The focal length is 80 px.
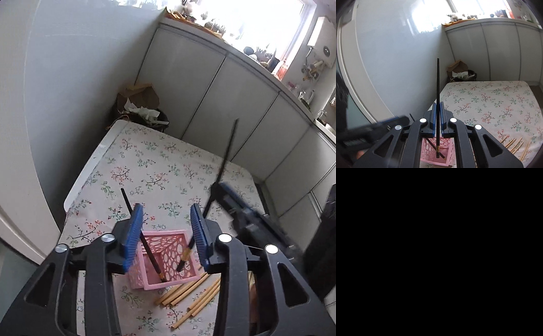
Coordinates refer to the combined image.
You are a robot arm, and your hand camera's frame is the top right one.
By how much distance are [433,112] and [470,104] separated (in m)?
0.301

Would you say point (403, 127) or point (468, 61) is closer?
point (403, 127)

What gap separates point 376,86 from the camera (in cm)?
27.9

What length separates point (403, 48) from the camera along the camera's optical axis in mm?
387

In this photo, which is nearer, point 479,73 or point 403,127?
point 403,127

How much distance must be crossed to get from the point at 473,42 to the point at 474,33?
0.099 metres

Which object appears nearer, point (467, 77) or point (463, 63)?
point (467, 77)

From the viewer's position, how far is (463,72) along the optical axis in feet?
2.002

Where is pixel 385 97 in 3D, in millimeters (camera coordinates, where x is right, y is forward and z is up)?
(-248, 320, -56)

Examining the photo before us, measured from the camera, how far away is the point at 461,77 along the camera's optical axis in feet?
2.010

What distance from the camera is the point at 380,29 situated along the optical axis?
248mm

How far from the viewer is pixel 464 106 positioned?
1.140 ft

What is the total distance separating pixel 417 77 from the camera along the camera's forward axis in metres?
0.482

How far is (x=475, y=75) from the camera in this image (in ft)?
2.000

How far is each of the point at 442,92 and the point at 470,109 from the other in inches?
9.19

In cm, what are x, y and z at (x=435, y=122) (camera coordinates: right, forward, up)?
(-0.3, 7.9, -3.9)

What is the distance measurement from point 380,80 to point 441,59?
20.97 inches
